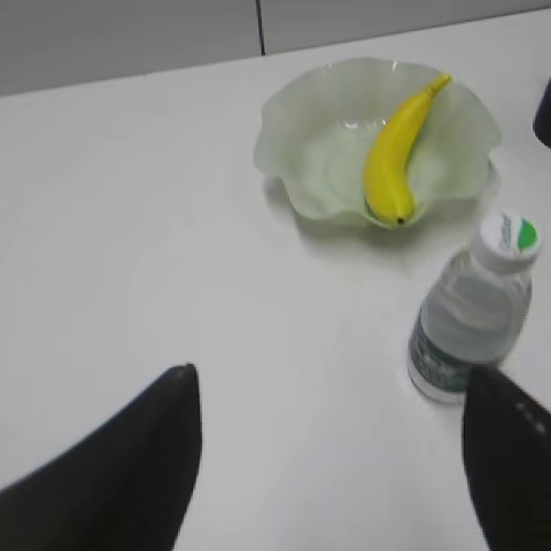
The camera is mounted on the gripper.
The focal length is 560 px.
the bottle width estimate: 2.1 inches
